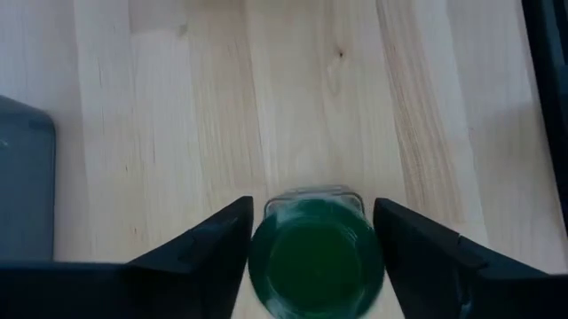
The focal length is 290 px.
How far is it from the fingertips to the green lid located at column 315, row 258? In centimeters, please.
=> 3.3 centimetres
